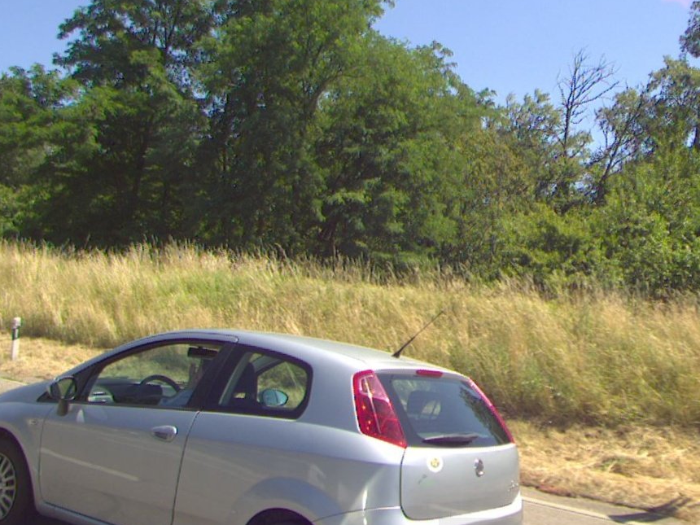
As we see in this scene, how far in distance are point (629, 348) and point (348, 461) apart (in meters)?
9.86

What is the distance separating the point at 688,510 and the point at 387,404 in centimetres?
622

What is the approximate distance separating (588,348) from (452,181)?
25287 millimetres

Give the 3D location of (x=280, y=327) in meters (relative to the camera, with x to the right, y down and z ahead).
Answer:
(-1.38, 1.31, 16.88)

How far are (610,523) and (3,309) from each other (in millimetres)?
18579

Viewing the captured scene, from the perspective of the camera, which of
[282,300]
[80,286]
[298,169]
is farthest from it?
[298,169]

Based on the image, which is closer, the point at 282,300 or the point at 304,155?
the point at 282,300

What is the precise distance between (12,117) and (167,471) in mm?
35668

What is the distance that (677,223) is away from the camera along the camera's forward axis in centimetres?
2942

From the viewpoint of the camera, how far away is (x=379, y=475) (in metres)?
3.54

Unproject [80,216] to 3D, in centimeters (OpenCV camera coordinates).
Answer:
(-1192, -184, 3882)

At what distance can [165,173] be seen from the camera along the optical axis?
35.2 metres

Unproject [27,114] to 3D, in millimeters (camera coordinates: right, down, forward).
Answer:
(-13417, -5850, 37423)

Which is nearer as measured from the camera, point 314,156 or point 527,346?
point 527,346

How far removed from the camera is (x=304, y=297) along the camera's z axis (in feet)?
57.3

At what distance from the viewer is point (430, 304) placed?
621 inches

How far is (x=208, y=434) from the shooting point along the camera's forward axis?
4254 millimetres

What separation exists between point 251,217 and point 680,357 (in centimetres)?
2535

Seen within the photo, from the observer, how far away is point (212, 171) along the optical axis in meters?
34.4

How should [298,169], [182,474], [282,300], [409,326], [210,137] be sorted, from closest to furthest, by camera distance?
[182,474]
[409,326]
[282,300]
[298,169]
[210,137]

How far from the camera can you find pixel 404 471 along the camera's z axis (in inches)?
138

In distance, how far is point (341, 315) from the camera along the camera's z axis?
16048 mm

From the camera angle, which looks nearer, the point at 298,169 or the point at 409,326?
the point at 409,326
